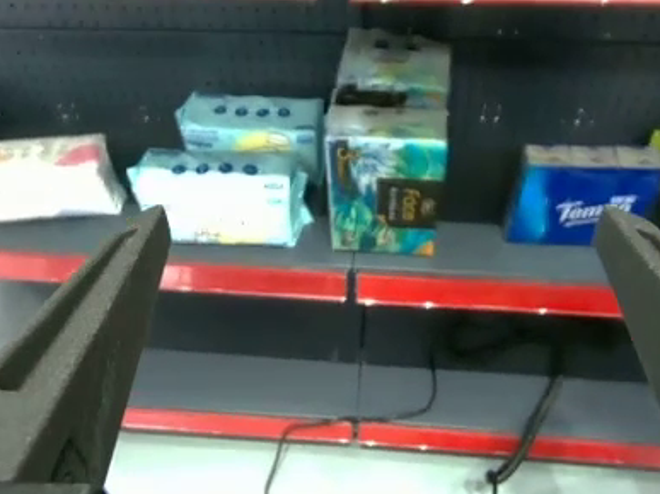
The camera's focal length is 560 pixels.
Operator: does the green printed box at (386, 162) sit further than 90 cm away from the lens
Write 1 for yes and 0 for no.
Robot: 0
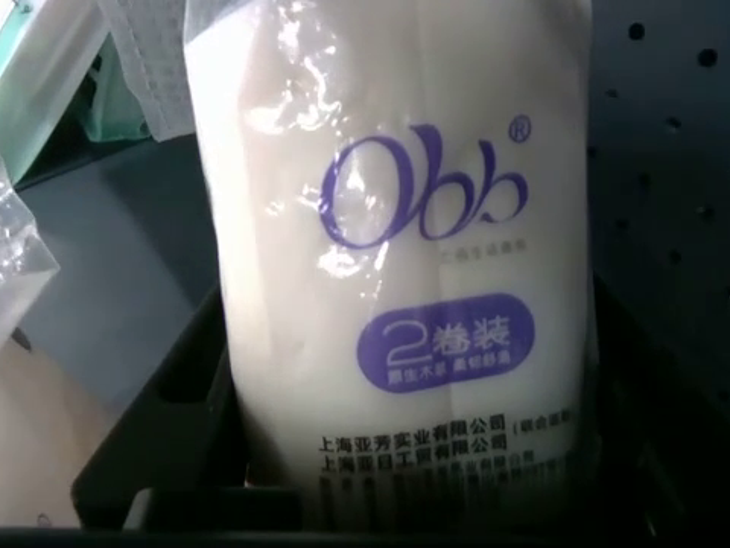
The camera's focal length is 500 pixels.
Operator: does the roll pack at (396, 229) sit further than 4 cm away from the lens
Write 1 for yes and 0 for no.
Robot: 1
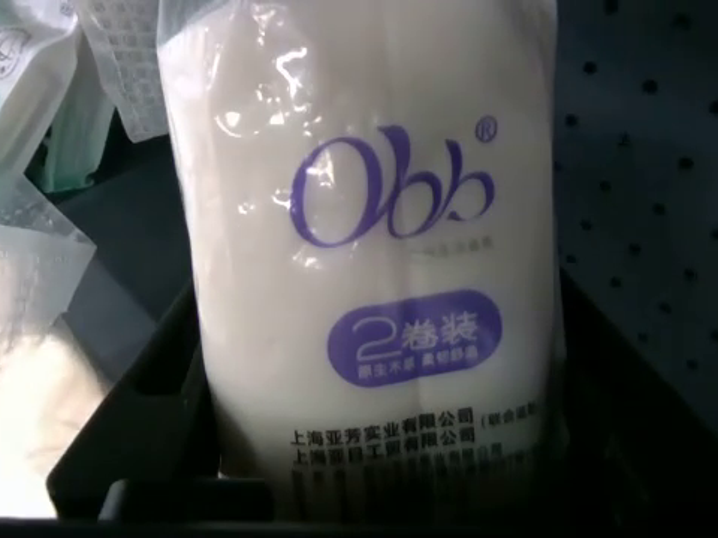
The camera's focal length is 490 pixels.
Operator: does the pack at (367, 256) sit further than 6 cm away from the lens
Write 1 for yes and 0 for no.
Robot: 1
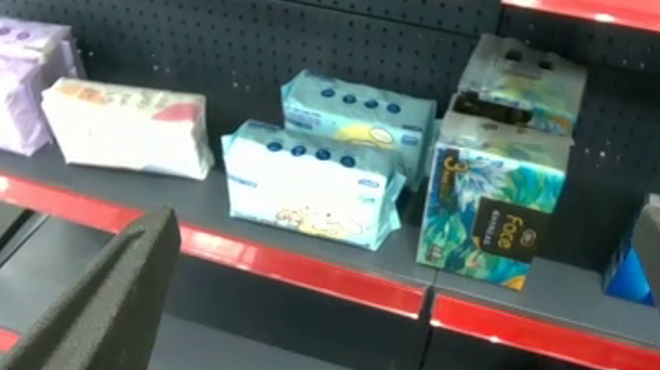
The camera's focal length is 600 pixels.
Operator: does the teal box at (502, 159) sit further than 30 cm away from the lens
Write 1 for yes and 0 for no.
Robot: 1
